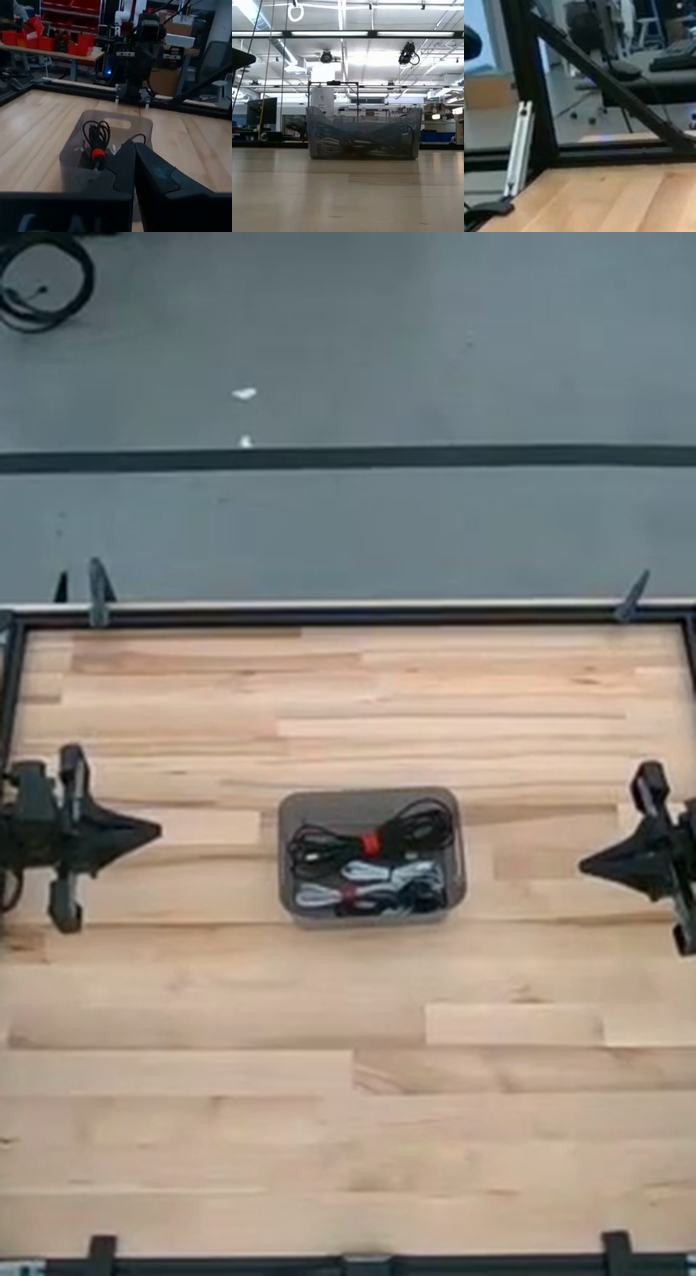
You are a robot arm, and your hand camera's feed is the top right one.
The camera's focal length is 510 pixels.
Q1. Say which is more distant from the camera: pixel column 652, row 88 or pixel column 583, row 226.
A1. pixel column 652, row 88

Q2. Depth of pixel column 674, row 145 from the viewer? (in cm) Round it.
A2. 75 cm

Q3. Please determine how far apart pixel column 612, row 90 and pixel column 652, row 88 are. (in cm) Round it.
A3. 38 cm

